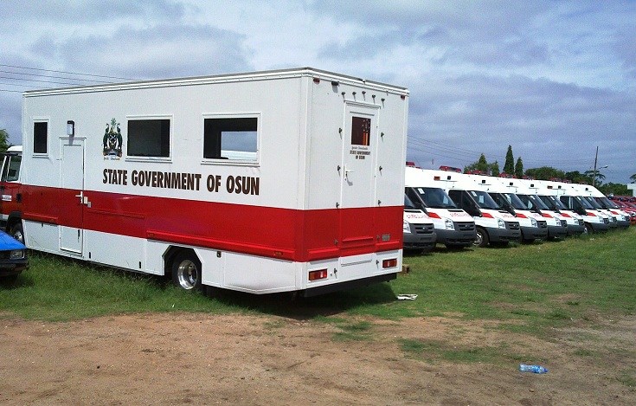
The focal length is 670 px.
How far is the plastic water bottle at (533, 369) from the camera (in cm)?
752.3
